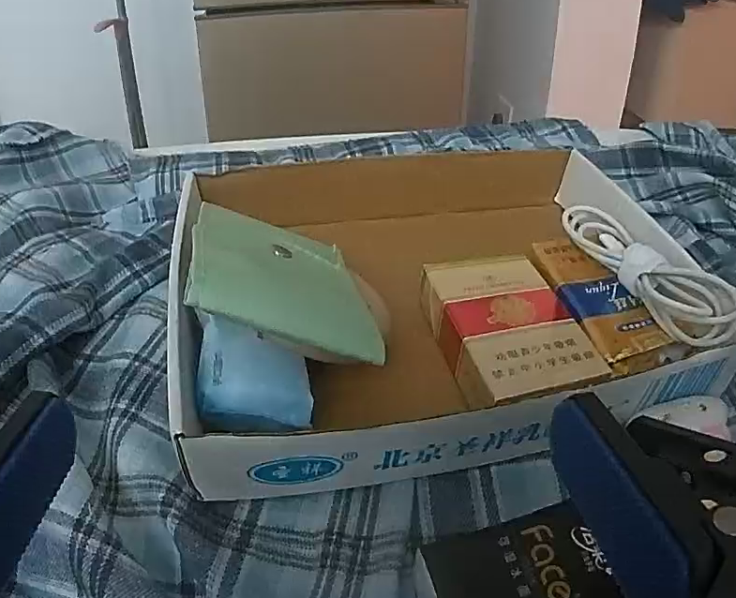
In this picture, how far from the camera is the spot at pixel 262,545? Approx. 7 inches
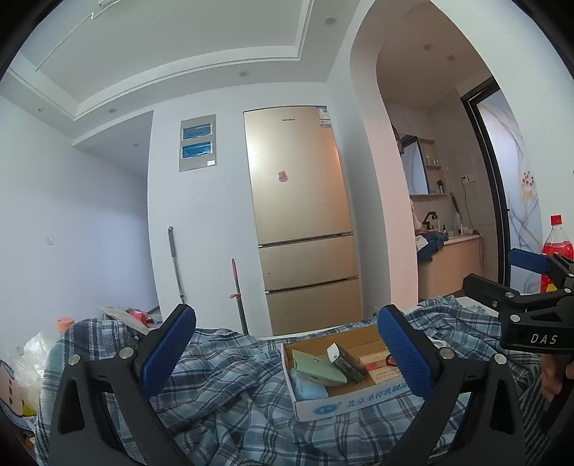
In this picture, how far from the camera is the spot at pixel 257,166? Approx. 45 inches
